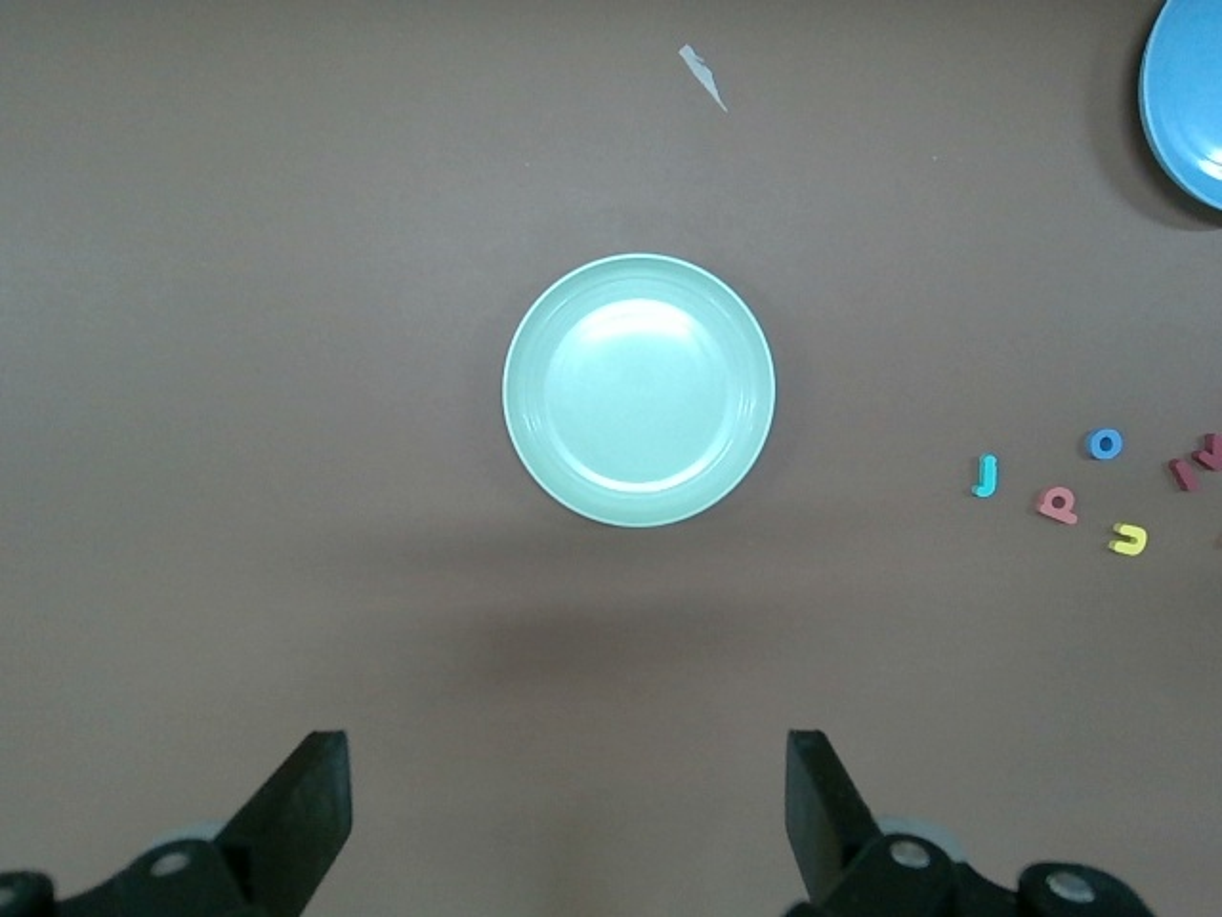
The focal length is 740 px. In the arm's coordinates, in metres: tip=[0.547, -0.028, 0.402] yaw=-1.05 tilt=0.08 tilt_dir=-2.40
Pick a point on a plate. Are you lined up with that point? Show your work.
Plate: at (638, 363)
Spot straight below the gripper: (594, 463)
Error right in the image ≈ 0.035 m
Error up in the image ≈ 0.075 m
Image right, in the arm's axes = (cos(yaw), sin(yaw)) = (cos(-1.05), sin(-1.05)) = (0.498, -0.867)
Image up, in the arm's axes = (-sin(yaw), cos(yaw)) = (0.867, 0.498)
Move = error right × image right + error up × image up = 0.035 × (0.498, -0.867) + 0.075 × (0.867, 0.498) = (0.082, 0.007) m
Goal = tip + move = (0.547, -0.028) + (0.082, 0.007) = (0.629, -0.021) m
Distance to move = √(0.082² + 0.007²) = 0.082 m
Lined up (within 0.02 m)? 0.082 ≥ 0.02, so no
